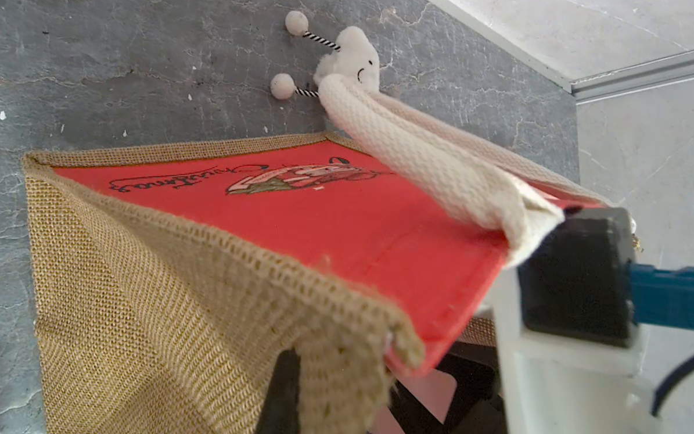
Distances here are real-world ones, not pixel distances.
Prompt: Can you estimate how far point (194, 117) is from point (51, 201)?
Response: About 0.116m, straight-line.

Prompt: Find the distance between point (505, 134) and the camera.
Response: Looks like 0.598m.

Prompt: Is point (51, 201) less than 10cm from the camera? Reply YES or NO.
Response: NO

